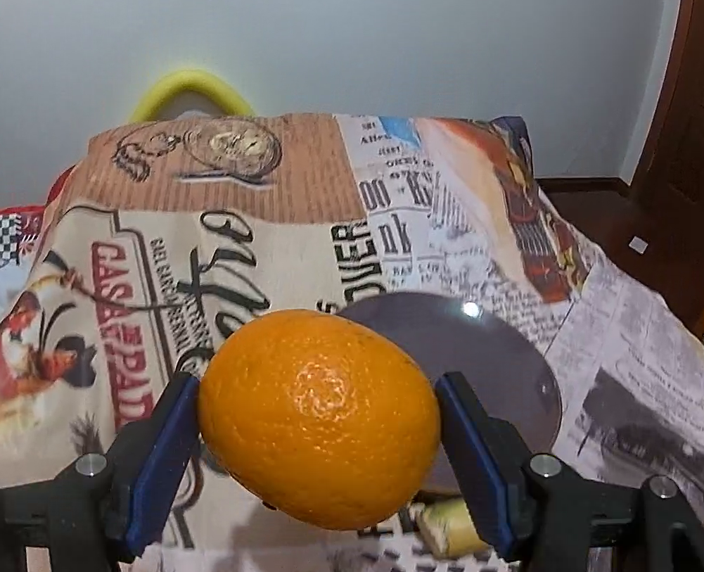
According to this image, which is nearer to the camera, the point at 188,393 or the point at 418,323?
the point at 188,393

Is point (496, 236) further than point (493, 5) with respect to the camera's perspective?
No

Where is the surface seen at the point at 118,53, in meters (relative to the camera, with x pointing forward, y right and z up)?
(0.963, -0.652, 0.657)

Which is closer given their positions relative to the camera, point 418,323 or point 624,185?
point 418,323

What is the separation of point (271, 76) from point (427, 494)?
4.043 ft

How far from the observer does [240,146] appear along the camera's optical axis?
0.526 m

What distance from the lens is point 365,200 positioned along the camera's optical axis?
499 millimetres

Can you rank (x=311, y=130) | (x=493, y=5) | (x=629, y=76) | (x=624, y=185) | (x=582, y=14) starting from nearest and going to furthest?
(x=311, y=130)
(x=493, y=5)
(x=582, y=14)
(x=629, y=76)
(x=624, y=185)

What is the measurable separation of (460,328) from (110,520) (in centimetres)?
33.5

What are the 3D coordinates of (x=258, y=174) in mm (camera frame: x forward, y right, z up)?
(501, -112, 134)

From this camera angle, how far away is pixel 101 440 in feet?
0.748

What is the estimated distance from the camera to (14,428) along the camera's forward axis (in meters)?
0.208

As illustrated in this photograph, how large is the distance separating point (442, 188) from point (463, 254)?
0.114 meters

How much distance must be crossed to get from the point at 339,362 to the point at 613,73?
211.4cm

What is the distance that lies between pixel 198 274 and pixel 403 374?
31.4cm

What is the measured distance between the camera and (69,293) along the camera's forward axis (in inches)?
12.04

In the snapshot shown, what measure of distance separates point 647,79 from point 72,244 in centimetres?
237.1

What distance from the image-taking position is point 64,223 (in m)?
0.347

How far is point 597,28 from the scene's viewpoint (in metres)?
1.361

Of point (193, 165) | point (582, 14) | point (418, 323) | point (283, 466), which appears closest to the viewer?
point (283, 466)

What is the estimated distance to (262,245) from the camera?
425 millimetres

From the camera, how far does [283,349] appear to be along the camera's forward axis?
0.334 ft

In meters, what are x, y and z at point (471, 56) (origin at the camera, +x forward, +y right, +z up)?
(1.322, 0.432, 0.793)
